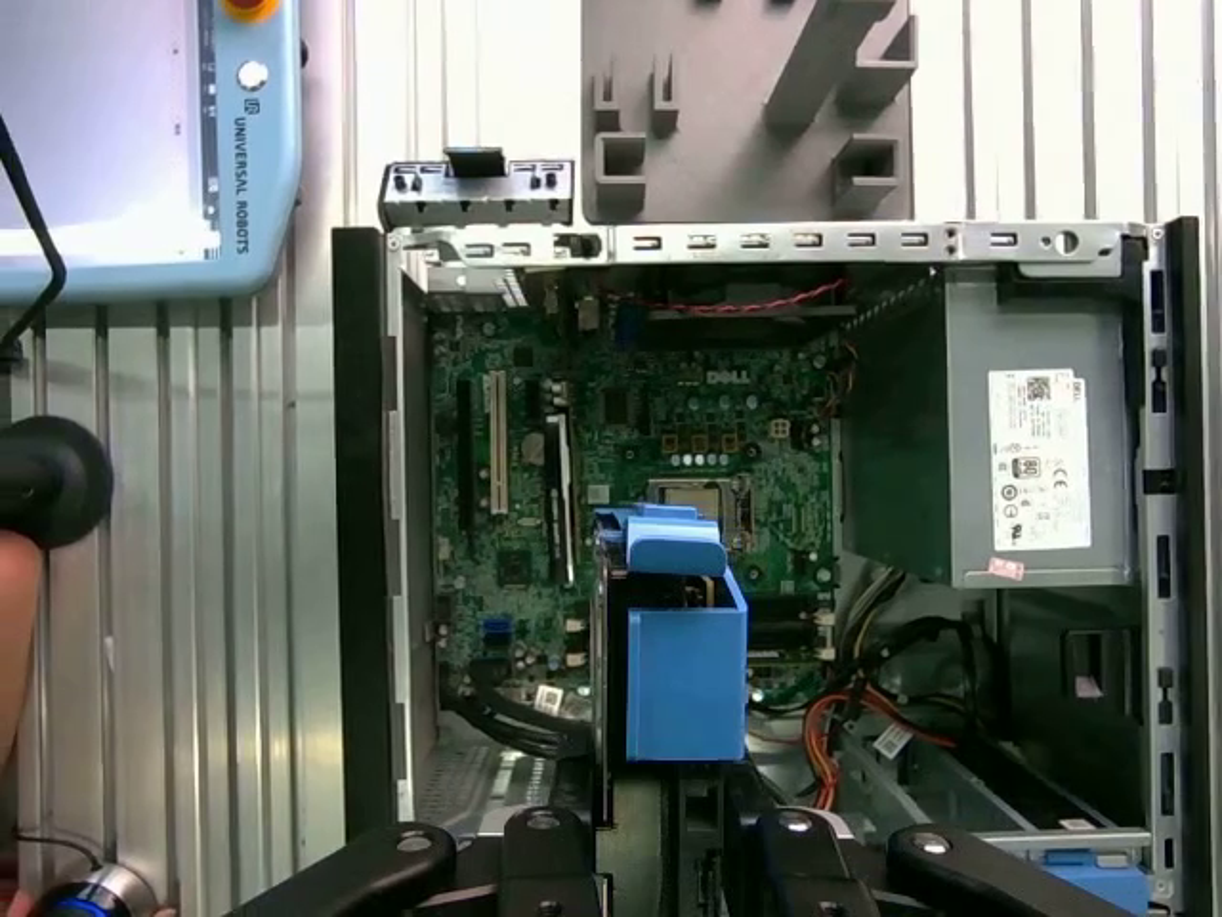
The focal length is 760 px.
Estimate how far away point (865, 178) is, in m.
0.438
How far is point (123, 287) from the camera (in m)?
0.442
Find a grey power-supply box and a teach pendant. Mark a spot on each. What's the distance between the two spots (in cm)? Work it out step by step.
Grey power-supply box: at (984, 430), depth ≈ 32.3 cm
Teach pendant: at (134, 155), depth ≈ 44.3 cm
Difference across the image ≈ 47.5 cm
Depth difference = 44.3 − 32.3 = 12.0 cm
Distance = √(difference across the image² + depth difference²) = √(47.5² + 12.0²) = 49.0 cm
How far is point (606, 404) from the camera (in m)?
0.460
